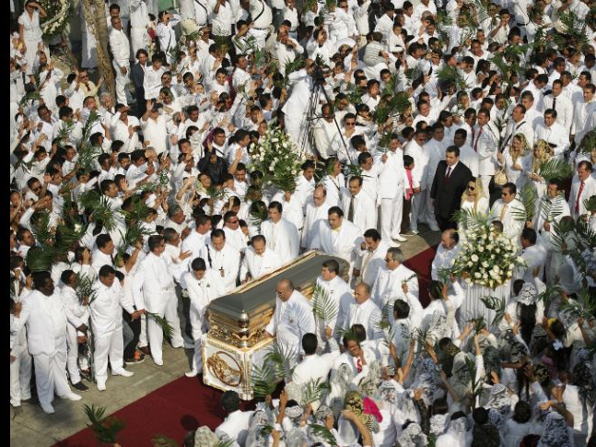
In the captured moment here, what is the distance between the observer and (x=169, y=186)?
46.5 ft

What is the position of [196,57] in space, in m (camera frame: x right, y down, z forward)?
(-2.10, -3.43, 18.74)

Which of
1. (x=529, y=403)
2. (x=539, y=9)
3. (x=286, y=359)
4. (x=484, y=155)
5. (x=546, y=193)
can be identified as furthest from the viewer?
(x=539, y=9)

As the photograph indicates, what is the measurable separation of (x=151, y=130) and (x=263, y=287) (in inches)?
231

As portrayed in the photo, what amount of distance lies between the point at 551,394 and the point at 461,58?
11329mm

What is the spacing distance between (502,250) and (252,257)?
3235 millimetres

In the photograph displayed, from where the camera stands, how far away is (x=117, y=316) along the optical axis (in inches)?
431

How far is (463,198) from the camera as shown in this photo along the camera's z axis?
41.0ft

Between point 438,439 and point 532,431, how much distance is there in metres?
0.83

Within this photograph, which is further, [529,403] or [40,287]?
[40,287]

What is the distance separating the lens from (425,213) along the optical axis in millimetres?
15142

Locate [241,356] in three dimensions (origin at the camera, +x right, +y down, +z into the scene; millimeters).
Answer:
(-640, 1510, 10297)

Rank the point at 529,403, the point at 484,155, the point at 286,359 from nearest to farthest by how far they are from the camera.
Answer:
the point at 529,403
the point at 286,359
the point at 484,155

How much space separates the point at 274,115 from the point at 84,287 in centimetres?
666

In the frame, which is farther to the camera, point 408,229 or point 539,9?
point 539,9

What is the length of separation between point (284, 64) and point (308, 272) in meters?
8.84

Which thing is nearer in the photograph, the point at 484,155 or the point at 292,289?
the point at 292,289

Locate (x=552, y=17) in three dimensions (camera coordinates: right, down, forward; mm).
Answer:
(5973, -4826, 21172)

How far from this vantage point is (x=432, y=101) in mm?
16677

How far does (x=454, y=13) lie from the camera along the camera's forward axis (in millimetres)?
21071

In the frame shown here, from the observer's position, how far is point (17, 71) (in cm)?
1858

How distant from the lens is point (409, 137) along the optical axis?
14607 mm

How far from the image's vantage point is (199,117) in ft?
51.3
